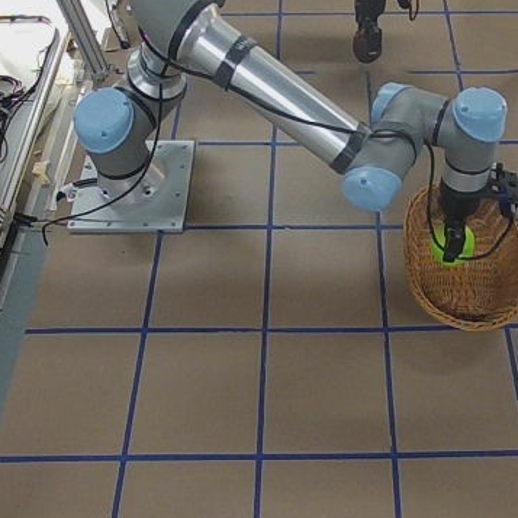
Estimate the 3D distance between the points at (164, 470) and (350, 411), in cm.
34.3
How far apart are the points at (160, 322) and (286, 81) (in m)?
0.58
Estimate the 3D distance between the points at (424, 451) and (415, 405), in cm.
8.2
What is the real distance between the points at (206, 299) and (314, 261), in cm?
23.7
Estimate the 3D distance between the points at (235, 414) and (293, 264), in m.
0.33
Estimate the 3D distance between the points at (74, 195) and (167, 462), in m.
0.64
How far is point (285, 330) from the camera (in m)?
1.06
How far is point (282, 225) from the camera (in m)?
1.19
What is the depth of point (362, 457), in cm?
94.8
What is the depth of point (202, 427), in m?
0.97
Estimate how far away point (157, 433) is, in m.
0.97
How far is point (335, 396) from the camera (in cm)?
100.1
